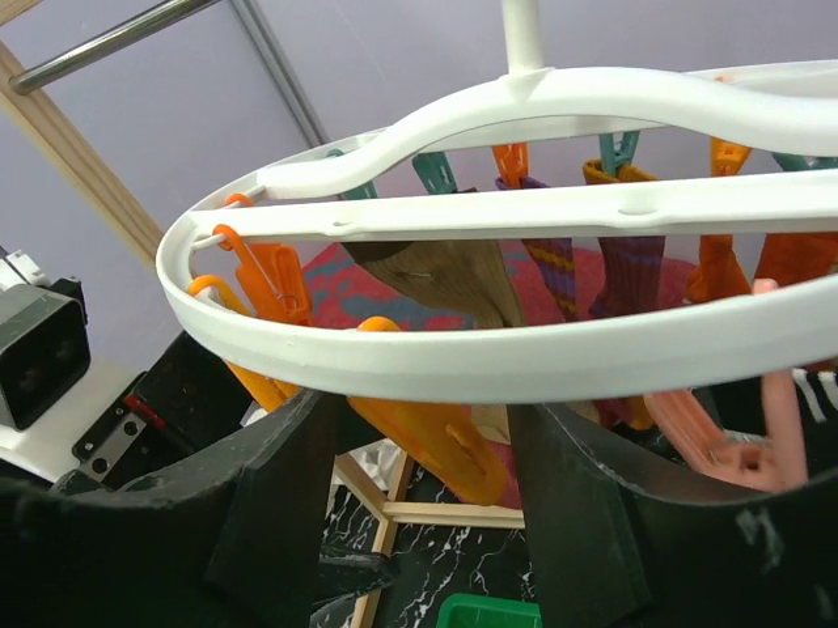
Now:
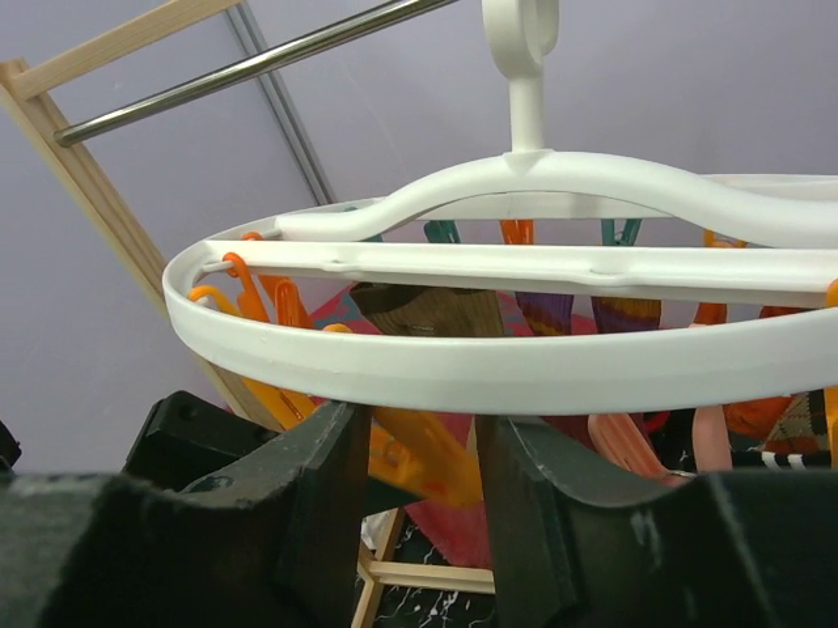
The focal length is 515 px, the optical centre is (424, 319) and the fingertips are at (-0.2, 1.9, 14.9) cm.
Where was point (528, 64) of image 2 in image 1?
out of view
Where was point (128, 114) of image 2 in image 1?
[87, 52]
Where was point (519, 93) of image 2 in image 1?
[512, 7]
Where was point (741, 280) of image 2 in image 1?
[776, 210]
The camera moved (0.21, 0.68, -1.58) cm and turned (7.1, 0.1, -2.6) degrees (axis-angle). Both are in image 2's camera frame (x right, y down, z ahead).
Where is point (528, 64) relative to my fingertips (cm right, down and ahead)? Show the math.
In image 1: out of view, so can't triangulate
Depth by eye ~ 21.5 cm
Right of the camera ~ 4.4 cm
Down from the camera ~ -10.8 cm
Offset = (right, down, depth) - fingertips = (4.4, -10.8, 21.5) - (-0.2, 1.9, 14.9) = (4.6, -12.7, 6.6) cm
Between the fingers? no
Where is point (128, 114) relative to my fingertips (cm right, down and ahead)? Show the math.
In image 1: (87, 52)
Lens distortion: small
Without the rotation = (87, 52) rotated by (-7.1, -0.1, 2.6) degrees = (115, 114)
Parallax in x = 115 - 128 = -13 px
Pixels from centre = 115 - 424 = -309 px
Depth = (focal length * move right - pixels from centre * move ahead) / parallax = (515 * 0.21 - (-309) * (-1.58)) / (-13) = (108.15 - 488.22) / (-13) = -380.07 / (-13) = 29.2 cm
Right of the camera ~ -17.0 cm
Down from the camera ~ -11.8 cm
Offset = (right, down, depth) - fingertips = (-17.0, -11.8, 29.2) - (-0.2, 1.9, 14.9) = (-16.8, -13.7, 14.3) cm
Between the fingers? no
